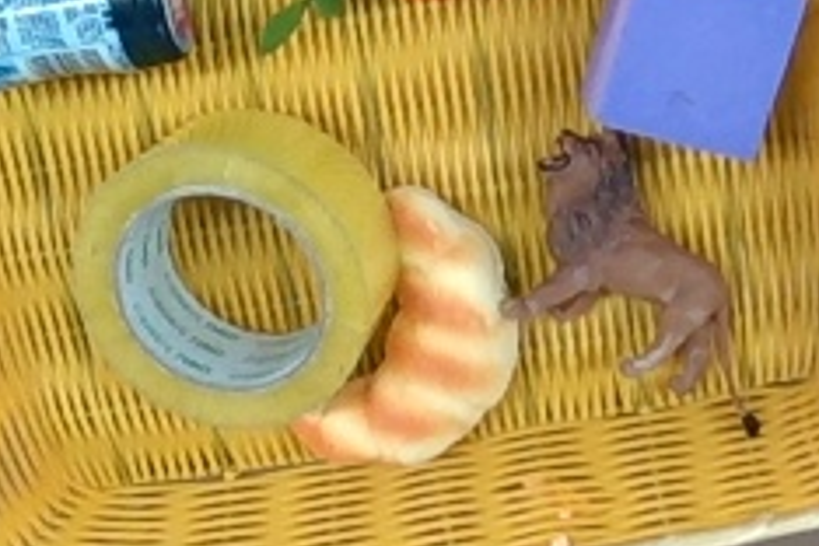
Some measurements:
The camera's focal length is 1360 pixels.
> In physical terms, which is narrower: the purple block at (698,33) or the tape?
The purple block
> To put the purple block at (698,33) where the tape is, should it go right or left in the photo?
Left
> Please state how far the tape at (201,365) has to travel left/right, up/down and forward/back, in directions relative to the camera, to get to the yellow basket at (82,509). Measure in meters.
Left 0.064 m, down 0.063 m, forward 0.053 m
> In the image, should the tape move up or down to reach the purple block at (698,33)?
Up
